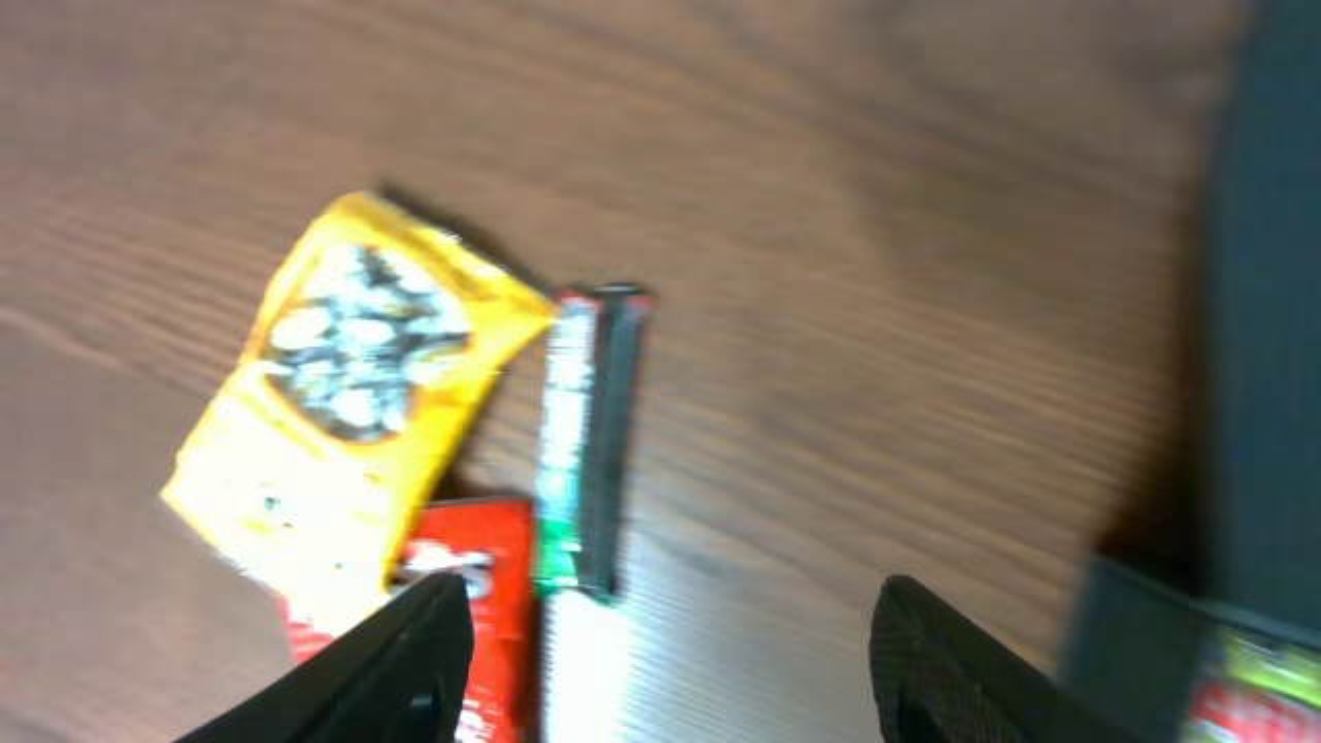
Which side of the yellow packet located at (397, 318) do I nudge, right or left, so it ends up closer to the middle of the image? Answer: left
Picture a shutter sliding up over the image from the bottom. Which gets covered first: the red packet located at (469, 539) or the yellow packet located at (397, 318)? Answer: the red packet
